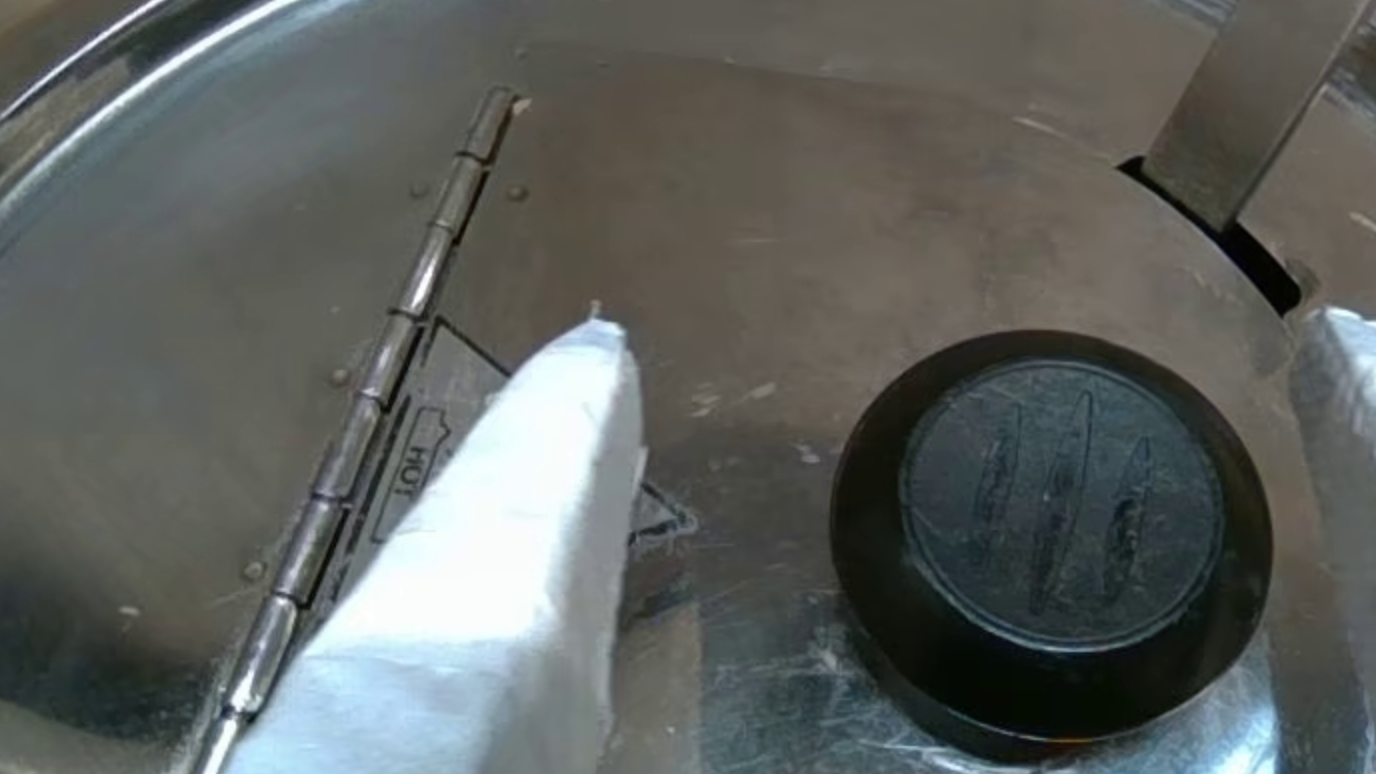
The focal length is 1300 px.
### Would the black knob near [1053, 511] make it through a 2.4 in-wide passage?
yep

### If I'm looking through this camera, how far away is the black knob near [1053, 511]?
0.121 m

